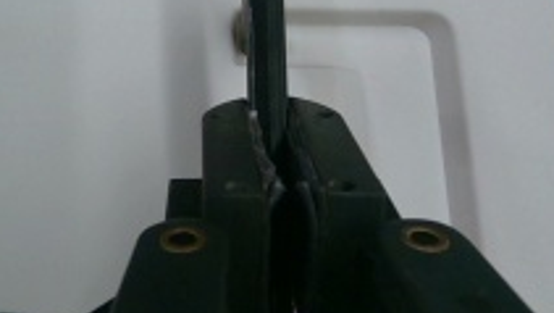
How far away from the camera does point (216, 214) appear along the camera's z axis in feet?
0.247

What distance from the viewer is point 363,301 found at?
0.264 ft

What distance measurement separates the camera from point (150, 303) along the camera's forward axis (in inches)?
2.37

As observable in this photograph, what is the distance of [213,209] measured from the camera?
0.247 feet

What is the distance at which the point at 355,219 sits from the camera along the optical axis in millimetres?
77

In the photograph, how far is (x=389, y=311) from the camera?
69 millimetres

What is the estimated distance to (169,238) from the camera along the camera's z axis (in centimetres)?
7.2

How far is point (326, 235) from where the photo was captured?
0.077 m
